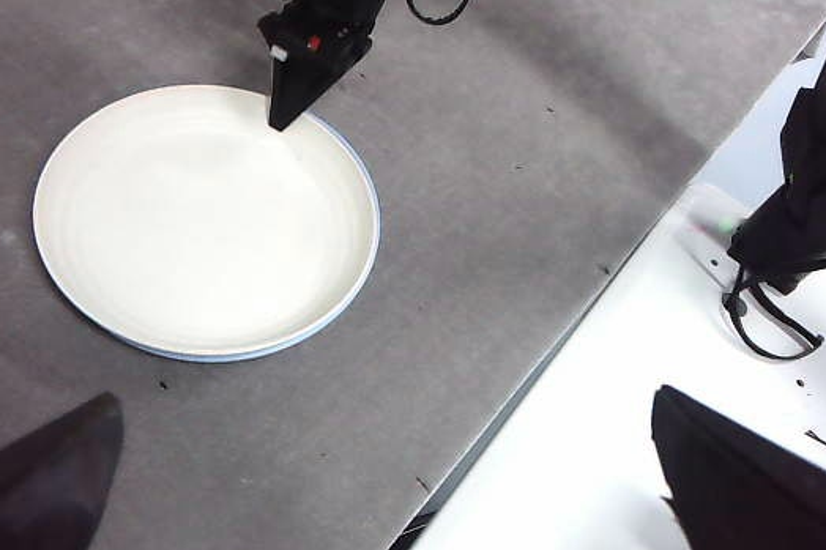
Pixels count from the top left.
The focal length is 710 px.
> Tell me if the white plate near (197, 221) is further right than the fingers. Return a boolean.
False
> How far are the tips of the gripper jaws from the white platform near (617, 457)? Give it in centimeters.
37.2 cm.
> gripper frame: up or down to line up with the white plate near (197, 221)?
Down.
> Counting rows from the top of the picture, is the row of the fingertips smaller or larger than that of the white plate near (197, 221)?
Larger.
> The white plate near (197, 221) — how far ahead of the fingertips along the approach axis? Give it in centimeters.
34.1 cm.
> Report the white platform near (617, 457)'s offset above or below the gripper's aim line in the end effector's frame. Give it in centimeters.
21.6 cm down.
